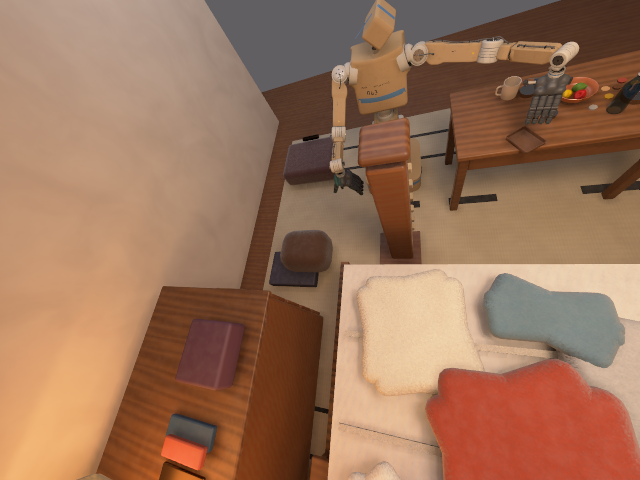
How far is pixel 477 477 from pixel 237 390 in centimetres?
102.9

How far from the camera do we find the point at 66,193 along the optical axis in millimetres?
1353

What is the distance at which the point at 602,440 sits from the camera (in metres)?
0.81

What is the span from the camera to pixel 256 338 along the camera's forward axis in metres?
1.27

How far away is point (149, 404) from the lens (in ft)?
4.40

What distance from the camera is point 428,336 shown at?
1.16 m

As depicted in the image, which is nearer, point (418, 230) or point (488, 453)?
point (488, 453)

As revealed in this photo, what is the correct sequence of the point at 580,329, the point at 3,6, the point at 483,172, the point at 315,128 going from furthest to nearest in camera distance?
the point at 315,128
the point at 483,172
the point at 3,6
the point at 580,329

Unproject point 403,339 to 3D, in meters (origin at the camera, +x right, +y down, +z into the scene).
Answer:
(0.406, 0.484, 1.191)

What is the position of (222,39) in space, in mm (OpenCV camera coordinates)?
(-1010, -2077, 2537)

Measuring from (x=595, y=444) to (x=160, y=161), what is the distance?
2699 millimetres

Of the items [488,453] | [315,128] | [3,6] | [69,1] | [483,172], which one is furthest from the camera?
[315,128]

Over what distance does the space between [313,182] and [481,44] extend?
71.90 inches

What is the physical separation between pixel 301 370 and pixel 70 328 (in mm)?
1368

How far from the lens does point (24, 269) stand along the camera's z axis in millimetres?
1198

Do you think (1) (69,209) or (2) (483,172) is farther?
(2) (483,172)

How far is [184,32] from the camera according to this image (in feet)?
6.92

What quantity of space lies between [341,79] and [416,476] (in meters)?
2.14

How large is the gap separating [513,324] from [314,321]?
1300 millimetres

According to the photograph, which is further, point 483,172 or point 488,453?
point 483,172

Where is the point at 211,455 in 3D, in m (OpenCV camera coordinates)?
(-0.497, 0.987, 1.122)

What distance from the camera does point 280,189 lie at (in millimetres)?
3007

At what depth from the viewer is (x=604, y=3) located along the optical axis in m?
2.43
